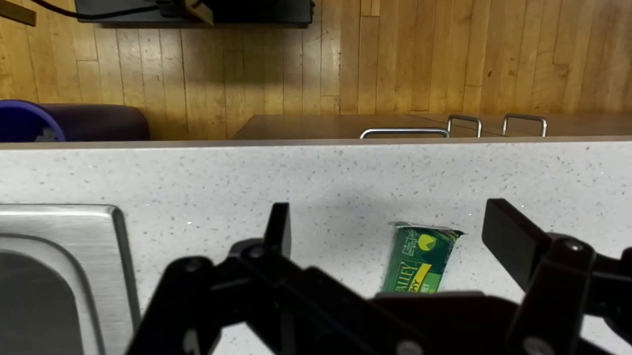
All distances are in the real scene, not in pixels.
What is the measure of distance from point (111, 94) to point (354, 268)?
1038 mm

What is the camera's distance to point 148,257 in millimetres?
285

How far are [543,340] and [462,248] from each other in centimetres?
26.0

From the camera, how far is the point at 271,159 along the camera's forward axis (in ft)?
0.912

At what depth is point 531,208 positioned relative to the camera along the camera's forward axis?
31.3 cm

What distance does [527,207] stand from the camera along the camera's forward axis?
31.2 centimetres

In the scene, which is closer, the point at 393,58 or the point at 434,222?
the point at 434,222

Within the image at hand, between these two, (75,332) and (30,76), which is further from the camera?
(30,76)

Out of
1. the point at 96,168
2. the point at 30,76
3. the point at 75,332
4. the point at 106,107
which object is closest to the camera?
the point at 96,168

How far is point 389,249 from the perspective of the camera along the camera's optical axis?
307 millimetres

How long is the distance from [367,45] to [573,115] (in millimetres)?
720

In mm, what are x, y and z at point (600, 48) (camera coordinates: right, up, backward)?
(942, 421, -1209)

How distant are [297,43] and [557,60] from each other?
866 mm

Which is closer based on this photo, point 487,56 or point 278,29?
point 278,29

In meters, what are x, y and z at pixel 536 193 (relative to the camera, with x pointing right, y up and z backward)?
(0.187, -0.017, -0.310)

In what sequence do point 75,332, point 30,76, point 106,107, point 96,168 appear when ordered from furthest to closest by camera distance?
point 30,76
point 106,107
point 75,332
point 96,168

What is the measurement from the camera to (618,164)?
1.026 feet

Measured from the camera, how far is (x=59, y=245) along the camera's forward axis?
0.899 feet

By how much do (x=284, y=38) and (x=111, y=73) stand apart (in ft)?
1.681

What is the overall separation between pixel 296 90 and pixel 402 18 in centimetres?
39.0

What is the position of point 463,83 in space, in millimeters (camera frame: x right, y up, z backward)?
(470, 294, -1175)

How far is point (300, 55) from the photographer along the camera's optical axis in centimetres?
109.5

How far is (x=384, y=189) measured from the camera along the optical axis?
0.965 feet
